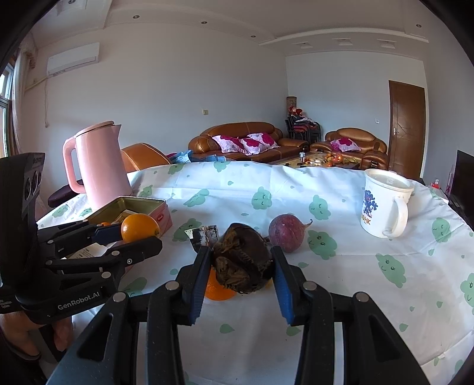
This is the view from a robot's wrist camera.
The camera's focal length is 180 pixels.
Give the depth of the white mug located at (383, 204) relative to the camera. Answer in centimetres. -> 21.3 centimetres from the camera.
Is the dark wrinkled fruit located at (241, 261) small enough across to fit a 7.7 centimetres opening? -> yes
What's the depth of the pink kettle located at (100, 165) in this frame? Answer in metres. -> That's 0.347 metres.
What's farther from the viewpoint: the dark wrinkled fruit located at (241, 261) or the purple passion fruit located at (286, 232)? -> The purple passion fruit sits farther back.
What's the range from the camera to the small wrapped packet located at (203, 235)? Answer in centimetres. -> About 23.4 centimetres.
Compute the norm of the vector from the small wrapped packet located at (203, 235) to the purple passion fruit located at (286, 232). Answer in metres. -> About 0.107 metres.
